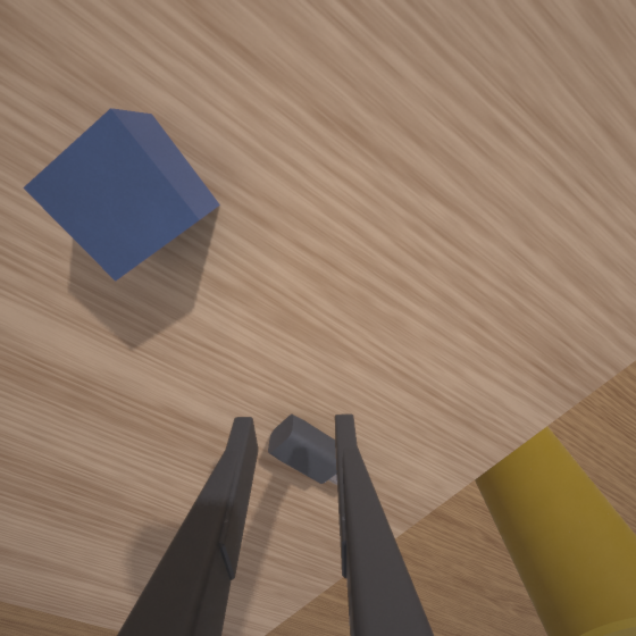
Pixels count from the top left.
Seen from the camera, the plug near 304,449 lies further off than the block near 122,190 by about 2.1 inches.
Out of pixel 9,95 and pixel 63,569, the one further from the camera is pixel 63,569.
From the lens, pixel 396,49 is about 3.5 inches away.
From the plug near 304,449 to pixel 396,49 it is 5.2 inches.
The distance between the lens and pixel 356,376 is 5.4 inches.
The scene depth at pixel 602,442 is 44.5 inches.
Pixel 91,159 is at a depth of 3.1 inches.
The Euclidean distance from the block near 122,190 to pixel 9,95 measures 1.8 inches.
